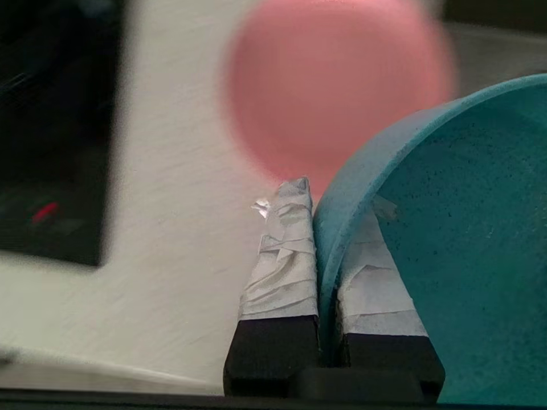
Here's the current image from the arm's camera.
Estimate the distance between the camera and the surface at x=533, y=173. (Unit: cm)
13.6 cm
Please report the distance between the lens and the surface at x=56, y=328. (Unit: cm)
36.4 cm
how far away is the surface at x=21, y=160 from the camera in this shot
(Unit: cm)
36.0 cm
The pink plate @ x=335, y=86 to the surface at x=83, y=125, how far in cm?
24.8 cm
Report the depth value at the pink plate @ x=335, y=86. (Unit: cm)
36.0 cm
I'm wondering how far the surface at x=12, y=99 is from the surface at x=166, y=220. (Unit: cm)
19.1 cm
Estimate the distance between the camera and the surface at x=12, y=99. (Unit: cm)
36.3 cm
